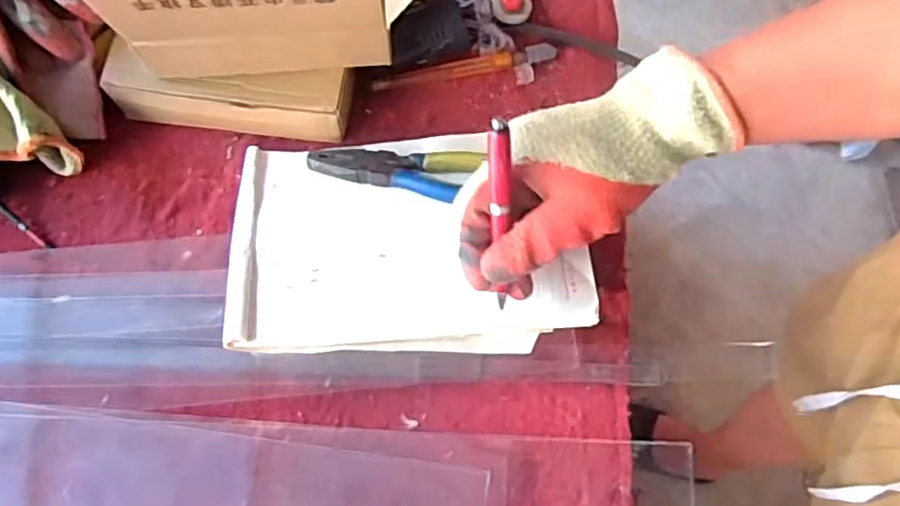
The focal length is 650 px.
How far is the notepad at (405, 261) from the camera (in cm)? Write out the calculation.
Opposite edges: (228, 254), (596, 286)
True span across the line of sight: about 27.9 cm
Apparent span = sqrt((596 - 228)^2 + (286 - 254)^2) = 369 px
Depth = focal length * true span / apparent span = 650 * 27.9 / 369 = 49.1 cm
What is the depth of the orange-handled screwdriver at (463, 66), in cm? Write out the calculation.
Opposite edges: (372, 89), (557, 55)
True span across the line of sight: about 16.2 cm
Apparent span = sqrt((557 - 372)^2 + (89 - 55)^2) = 188 px
Depth = focal length * true span / apparent span = 650 * 16.2 / 188 = 56.0 cm
